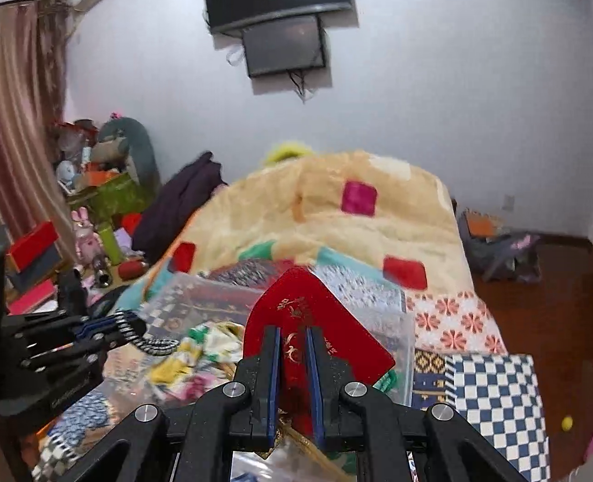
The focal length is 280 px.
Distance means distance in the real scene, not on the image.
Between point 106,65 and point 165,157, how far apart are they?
0.882 m

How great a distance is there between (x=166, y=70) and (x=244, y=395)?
184.4 centimetres

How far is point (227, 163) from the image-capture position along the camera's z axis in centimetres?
161.6

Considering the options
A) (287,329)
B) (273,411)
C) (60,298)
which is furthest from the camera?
(60,298)

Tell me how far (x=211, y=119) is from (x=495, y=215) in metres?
1.770

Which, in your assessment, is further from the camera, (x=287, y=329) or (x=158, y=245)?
(x=158, y=245)

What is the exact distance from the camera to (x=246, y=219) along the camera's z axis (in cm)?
72.9

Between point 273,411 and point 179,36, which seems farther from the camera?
point 179,36

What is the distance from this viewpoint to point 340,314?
0.464ft

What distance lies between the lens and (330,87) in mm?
1286

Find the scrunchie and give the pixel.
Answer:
(147, 337)

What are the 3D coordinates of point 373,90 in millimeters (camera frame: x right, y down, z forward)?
(389, -765, 1245)

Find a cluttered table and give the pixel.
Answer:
[97, 202]

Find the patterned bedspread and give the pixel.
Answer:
(498,394)

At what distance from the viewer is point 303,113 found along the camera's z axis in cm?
138.7

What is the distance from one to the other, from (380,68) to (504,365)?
1385 millimetres

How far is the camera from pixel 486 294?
1096 mm

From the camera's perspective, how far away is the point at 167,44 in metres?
1.257

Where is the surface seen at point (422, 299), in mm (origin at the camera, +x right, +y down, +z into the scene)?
(212, 94, 435)

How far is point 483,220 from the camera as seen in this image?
1.220m
